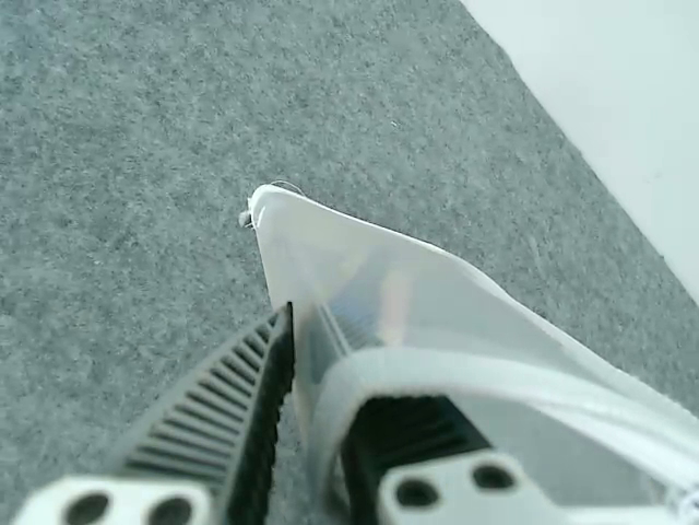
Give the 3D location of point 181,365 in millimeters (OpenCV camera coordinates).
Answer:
(-85, 51, 252)

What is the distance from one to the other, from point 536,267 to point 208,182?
249 millimetres

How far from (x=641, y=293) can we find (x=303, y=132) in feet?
1.040

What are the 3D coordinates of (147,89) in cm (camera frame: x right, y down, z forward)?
(-11.5, -10.1, 28.3)

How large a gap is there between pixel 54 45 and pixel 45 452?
21.0cm

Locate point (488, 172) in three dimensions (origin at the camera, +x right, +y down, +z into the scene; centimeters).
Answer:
(10.8, -7.3, 38.2)

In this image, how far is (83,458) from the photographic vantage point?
0.743 feet

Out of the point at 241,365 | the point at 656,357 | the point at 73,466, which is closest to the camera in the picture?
the point at 241,365

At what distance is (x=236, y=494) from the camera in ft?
0.261

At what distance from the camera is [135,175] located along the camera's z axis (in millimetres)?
268

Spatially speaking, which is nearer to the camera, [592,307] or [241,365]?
[241,365]

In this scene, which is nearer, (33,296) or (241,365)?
(241,365)

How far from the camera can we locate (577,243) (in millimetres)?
403

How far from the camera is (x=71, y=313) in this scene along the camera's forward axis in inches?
9.40

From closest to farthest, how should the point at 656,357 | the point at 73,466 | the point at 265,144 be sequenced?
1. the point at 73,466
2. the point at 265,144
3. the point at 656,357

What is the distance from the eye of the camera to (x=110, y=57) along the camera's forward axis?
279 mm

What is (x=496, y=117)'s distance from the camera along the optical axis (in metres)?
0.399

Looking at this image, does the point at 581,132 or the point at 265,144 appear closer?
the point at 265,144

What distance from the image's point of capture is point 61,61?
0.267m

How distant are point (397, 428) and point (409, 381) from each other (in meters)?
0.011

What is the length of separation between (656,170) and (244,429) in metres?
0.442

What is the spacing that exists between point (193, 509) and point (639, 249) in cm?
45.9

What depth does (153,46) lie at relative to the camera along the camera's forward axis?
0.291 metres
